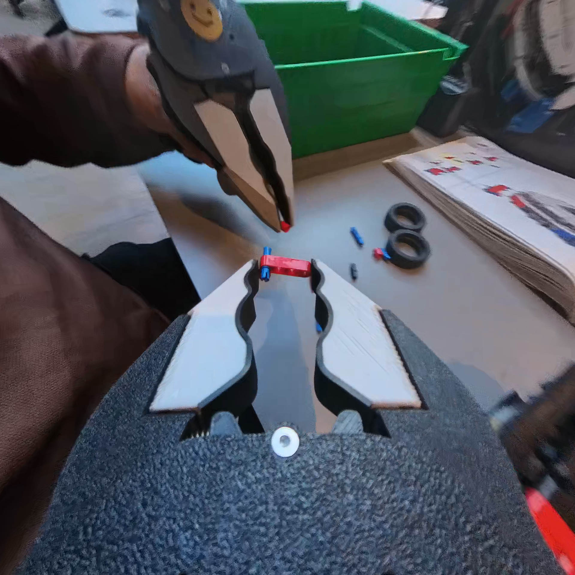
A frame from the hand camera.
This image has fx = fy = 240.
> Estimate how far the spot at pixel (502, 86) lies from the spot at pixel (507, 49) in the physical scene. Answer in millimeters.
41 millimeters
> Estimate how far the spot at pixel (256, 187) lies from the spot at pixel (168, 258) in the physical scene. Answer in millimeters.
253 millimeters
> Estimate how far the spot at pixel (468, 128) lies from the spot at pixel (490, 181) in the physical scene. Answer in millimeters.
187 millimeters
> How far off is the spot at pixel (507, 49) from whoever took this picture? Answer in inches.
13 inches
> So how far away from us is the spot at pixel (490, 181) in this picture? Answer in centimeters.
30 centimeters
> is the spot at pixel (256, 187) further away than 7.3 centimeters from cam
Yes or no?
Yes
